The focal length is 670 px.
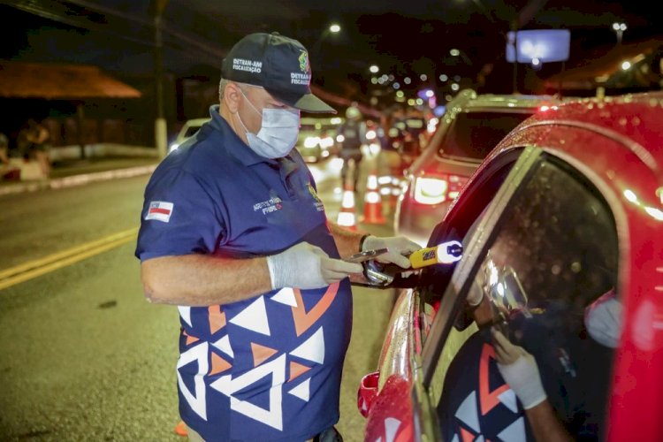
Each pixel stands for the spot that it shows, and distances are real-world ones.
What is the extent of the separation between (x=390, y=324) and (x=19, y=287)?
18.9 feet

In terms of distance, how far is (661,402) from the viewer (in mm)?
1173

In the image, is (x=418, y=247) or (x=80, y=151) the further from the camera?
(x=80, y=151)

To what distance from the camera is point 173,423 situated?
13.4 feet

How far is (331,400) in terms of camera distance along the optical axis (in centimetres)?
226

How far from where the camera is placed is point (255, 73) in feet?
7.15

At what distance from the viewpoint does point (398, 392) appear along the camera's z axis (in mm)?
1891

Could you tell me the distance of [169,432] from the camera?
398 centimetres

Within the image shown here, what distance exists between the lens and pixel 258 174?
7.23ft

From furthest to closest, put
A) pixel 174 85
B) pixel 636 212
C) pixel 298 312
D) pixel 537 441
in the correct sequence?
pixel 174 85, pixel 298 312, pixel 537 441, pixel 636 212

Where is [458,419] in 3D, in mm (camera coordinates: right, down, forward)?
(357, 558, 1878)

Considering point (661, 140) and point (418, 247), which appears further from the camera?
point (418, 247)

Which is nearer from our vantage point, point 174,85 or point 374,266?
point 374,266

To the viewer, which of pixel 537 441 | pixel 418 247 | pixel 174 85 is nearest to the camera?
pixel 537 441

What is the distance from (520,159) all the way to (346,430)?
2630 millimetres

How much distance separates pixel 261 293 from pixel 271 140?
60 cm

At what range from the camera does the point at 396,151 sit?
2645cm

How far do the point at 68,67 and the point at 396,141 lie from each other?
15793 millimetres

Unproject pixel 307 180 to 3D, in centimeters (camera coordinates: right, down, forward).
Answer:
(-9, -15, 249)

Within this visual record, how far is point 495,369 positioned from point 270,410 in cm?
71

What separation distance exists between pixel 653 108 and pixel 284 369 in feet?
4.18

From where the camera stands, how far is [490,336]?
6.50ft

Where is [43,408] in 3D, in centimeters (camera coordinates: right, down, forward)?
(-187, 122, 434)
